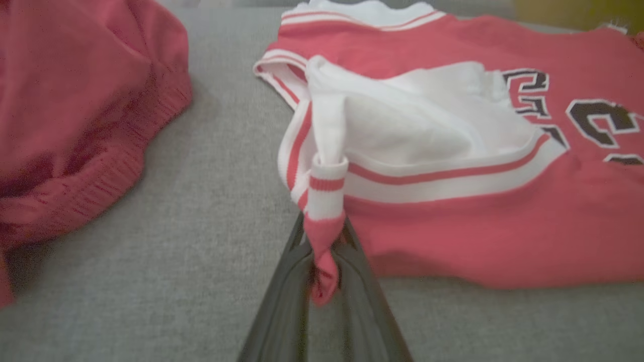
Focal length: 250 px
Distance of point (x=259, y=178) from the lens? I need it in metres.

0.125 m.

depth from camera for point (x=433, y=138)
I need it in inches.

3.9 in.

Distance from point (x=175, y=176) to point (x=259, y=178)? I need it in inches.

1.7 in.

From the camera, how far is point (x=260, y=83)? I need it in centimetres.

16.5 cm.

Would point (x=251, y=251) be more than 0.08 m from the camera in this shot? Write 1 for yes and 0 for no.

1

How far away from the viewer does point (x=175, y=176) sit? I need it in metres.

0.123 m.

